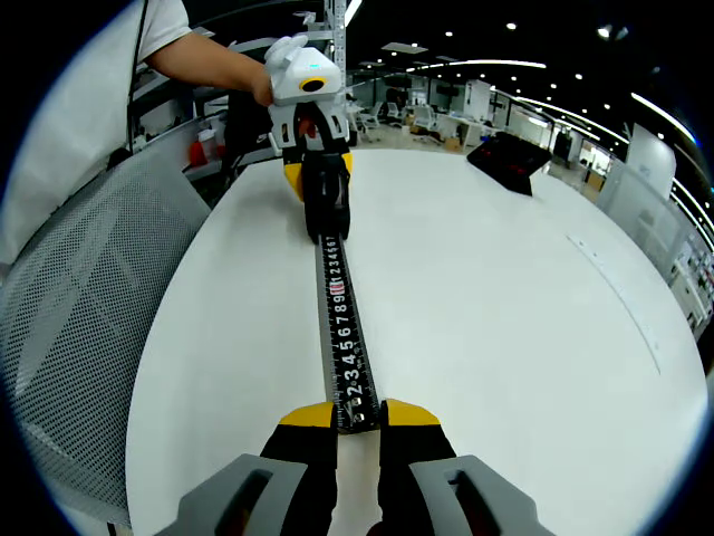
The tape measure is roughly 3 centimeters across.
